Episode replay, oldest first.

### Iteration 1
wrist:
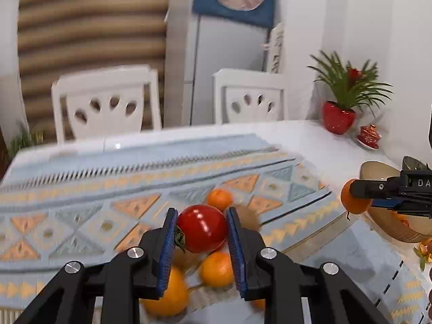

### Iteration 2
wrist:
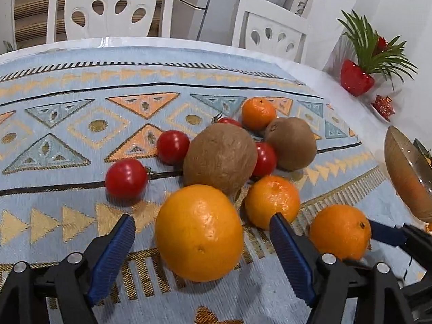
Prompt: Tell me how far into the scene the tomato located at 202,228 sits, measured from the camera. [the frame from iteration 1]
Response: The depth of the tomato located at 202,228 is 0.101 meters.

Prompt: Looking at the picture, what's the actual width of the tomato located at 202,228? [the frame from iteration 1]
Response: From the image, the width of the tomato located at 202,228 is estimated at 0.024 meters.

